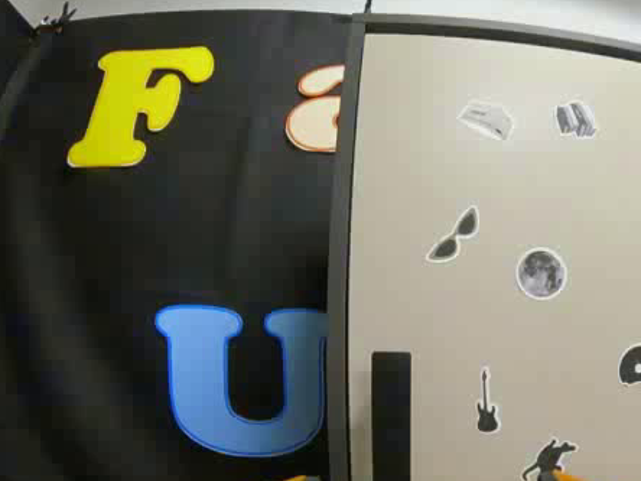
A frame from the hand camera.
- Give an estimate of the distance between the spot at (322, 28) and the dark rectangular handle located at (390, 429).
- about 1.00 meters
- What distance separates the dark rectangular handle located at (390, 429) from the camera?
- about 0.33 meters
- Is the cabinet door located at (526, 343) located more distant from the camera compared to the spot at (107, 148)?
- no
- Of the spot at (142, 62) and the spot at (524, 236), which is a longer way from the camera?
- the spot at (142, 62)
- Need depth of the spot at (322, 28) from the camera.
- about 1.00 meters
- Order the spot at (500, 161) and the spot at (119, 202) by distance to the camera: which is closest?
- the spot at (500, 161)
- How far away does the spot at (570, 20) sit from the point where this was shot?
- about 1.04 meters
